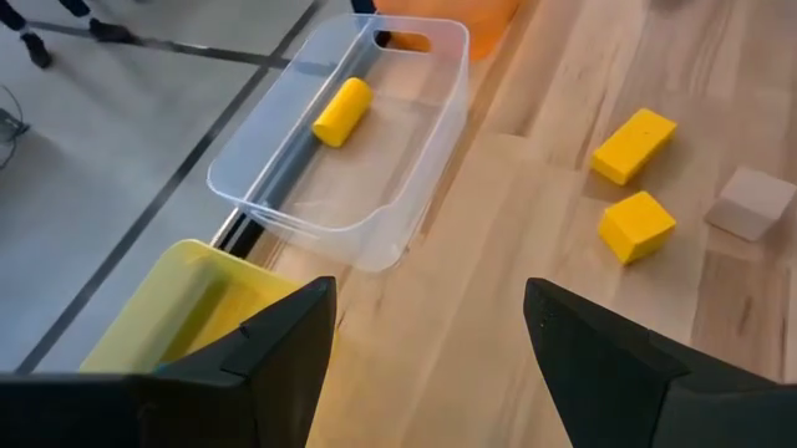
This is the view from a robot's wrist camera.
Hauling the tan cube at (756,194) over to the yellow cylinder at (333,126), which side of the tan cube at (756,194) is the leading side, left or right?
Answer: Left.
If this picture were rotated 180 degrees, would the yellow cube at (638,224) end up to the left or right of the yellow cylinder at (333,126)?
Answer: Left.
